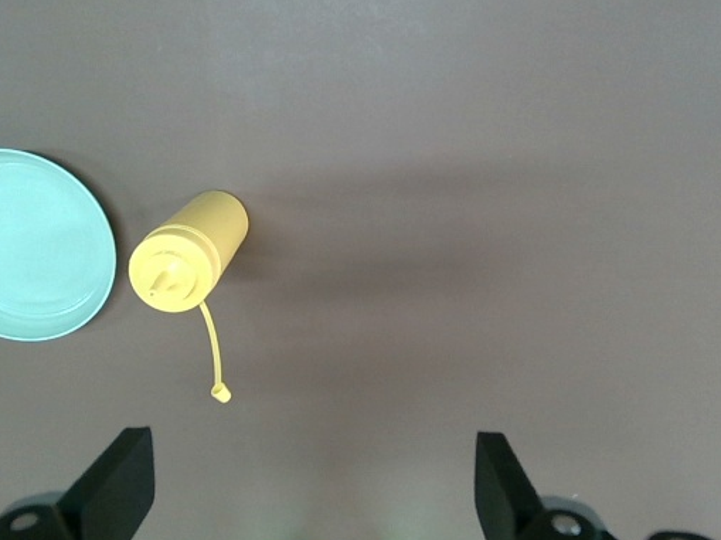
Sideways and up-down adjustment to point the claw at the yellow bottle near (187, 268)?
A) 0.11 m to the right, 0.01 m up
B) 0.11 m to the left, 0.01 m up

B)

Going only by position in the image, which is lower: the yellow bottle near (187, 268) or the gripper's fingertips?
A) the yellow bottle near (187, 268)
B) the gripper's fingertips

B)

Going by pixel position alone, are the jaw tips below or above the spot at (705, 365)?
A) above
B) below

B)

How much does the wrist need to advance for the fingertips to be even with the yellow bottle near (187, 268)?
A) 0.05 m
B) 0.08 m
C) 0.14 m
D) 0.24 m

D)

